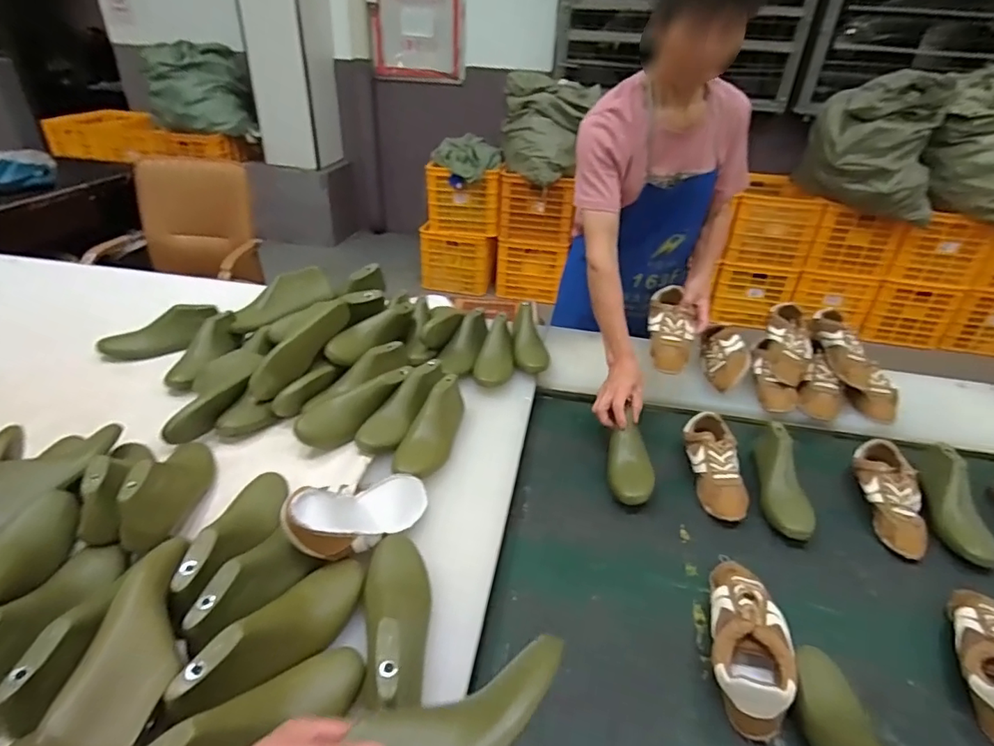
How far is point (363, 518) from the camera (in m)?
0.704
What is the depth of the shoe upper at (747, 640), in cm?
69.0
